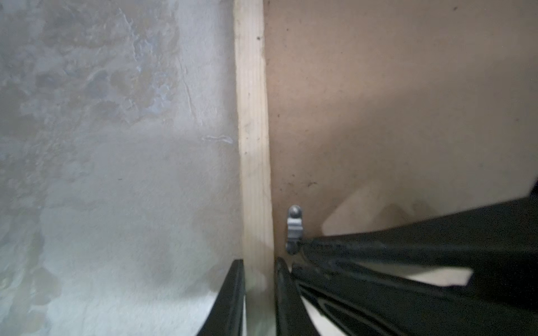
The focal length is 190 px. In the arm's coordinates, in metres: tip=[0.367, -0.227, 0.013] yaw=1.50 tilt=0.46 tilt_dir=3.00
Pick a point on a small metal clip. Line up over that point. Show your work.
Small metal clip: pixel (294, 225)
Where the gripper would land: (258, 271)
Error right in the picture ≈ 0.019 m
Error up in the picture ≈ 0.021 m
Picture right, in the arm's axes = (cos(yaw), sin(yaw)) = (cos(1.50), sin(1.50)) = (0.071, 0.997)
Picture up, in the arm's axes = (-sin(yaw), cos(yaw)) = (-0.997, 0.071)
Move = error right × picture right + error up × picture up = 0.019 × (0.071, 0.997) + 0.021 × (-0.997, 0.071) = (-0.020, 0.020) m
New position = tip + move = (0.367, -0.227) + (-0.020, 0.020) = (0.347, -0.207) m
Distance to move = √((-0.020)² + 0.020²) = 0.028 m
Lined up to begin with (within 0.02 m)? 0.028 ≥ 0.02, so no
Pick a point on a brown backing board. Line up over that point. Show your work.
Brown backing board: pixel (408, 101)
Where the gripper would land: (258, 271)
Error right in the picture ≈ 0.078 m
Error up in the picture ≈ 0.079 m
Picture right, in the arm's axes = (cos(yaw), sin(yaw)) = (cos(1.50), sin(1.50)) = (0.071, 0.997)
Picture up, in the arm's axes = (-sin(yaw), cos(yaw)) = (-0.997, 0.071)
Move = error right × picture right + error up × picture up = 0.078 × (0.071, 0.997) + 0.079 × (-0.997, 0.071) = (-0.073, 0.083) m
New position = tip + move = (0.367, -0.227) + (-0.073, 0.083) = (0.294, -0.144) m
Distance to move = √((-0.073)² + 0.083²) = 0.111 m
Lined up to begin with (within 0.02 m)? 0.111 ≥ 0.02, so no
